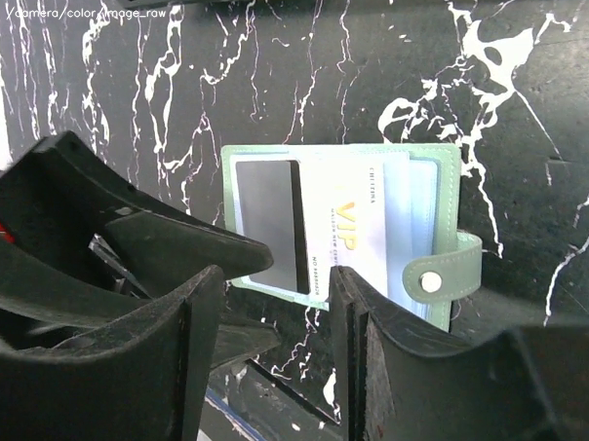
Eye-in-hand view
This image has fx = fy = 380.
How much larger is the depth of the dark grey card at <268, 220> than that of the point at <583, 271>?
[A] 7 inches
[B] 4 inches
[B]
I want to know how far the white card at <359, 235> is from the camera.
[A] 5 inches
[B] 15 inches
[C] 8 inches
[C]
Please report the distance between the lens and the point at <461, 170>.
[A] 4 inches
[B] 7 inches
[B]
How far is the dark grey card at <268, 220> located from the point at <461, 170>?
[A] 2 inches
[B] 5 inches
[B]
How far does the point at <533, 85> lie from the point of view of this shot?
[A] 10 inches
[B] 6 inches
[B]
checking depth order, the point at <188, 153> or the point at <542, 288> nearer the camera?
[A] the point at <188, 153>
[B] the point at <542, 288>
[B]
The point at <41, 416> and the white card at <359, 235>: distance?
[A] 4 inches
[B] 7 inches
[B]
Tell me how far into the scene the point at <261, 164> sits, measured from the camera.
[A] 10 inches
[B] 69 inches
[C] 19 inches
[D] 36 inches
[A]
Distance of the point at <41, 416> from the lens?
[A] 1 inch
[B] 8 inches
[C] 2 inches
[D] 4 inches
[C]
